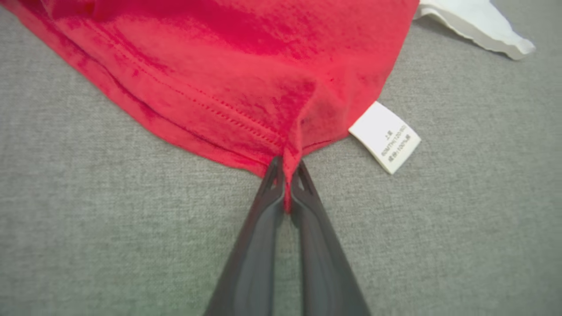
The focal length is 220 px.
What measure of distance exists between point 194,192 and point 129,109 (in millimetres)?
50

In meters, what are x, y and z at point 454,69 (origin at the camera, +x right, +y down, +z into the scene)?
(0.120, -0.057, 0.144)

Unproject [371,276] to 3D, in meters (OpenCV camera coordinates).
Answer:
(0.040, 0.055, 0.093)

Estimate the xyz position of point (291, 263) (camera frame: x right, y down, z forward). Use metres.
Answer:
(0.004, 0.047, 0.088)

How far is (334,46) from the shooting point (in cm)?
12.0

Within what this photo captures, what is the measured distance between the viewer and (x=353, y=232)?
9.6 cm

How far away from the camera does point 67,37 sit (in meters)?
0.10

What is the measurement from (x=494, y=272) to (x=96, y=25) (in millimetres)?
242

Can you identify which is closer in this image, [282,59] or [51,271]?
[51,271]

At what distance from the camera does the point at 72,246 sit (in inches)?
3.00

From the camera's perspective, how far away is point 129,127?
9.4 cm

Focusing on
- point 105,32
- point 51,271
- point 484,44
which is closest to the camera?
point 51,271

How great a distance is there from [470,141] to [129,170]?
0.18m

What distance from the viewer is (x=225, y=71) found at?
103 millimetres

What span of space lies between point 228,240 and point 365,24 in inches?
5.28

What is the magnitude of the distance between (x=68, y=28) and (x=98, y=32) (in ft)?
0.05

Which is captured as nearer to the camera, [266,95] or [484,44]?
[266,95]

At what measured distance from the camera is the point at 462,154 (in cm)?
11.9

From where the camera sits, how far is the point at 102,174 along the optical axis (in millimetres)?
86

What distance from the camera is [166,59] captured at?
4.07 inches

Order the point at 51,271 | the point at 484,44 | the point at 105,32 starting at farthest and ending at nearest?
1. the point at 484,44
2. the point at 105,32
3. the point at 51,271

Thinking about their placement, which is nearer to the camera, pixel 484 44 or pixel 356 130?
pixel 356 130

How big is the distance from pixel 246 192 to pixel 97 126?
7.2cm
